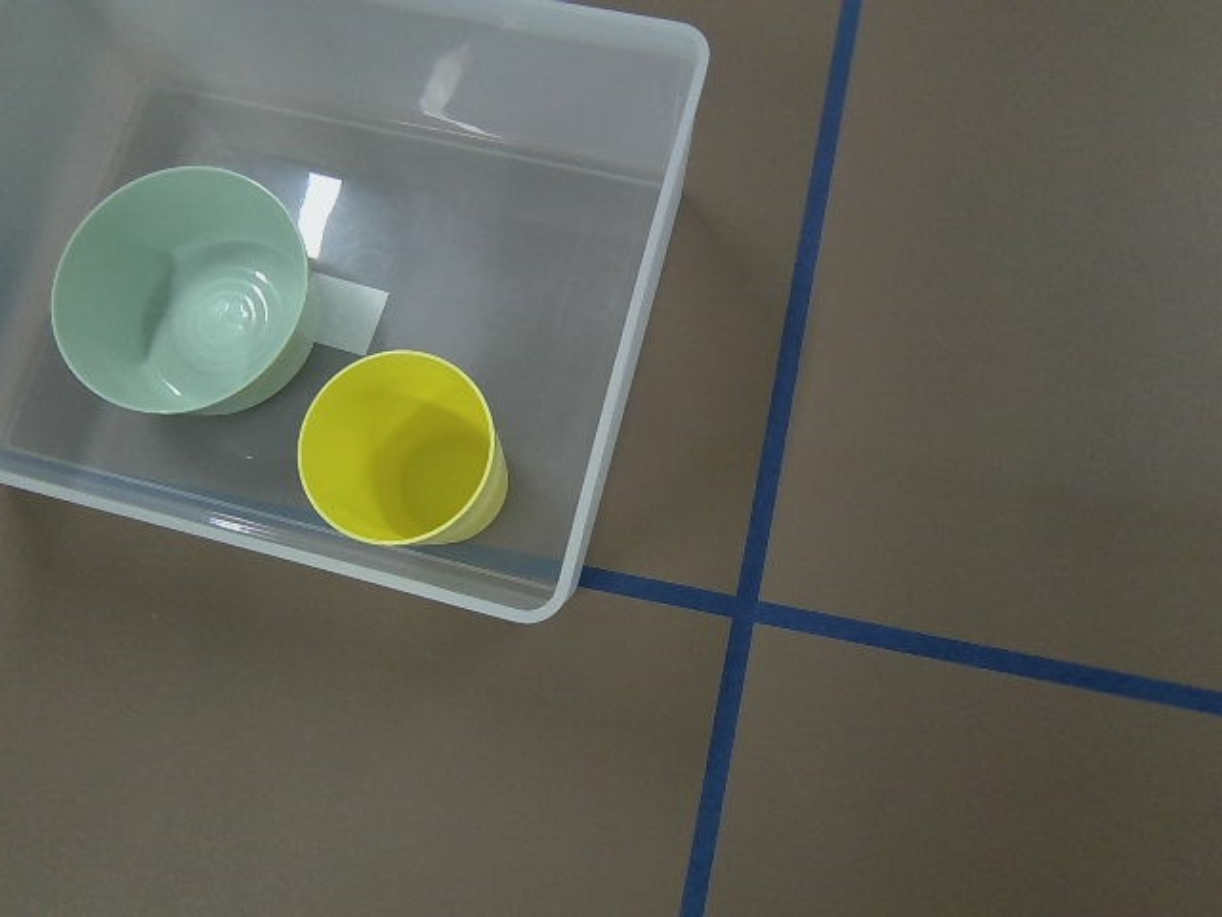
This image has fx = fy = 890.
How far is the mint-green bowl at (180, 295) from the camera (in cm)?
42.3
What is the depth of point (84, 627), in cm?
42.1
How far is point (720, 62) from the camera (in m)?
0.462
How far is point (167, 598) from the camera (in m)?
0.422
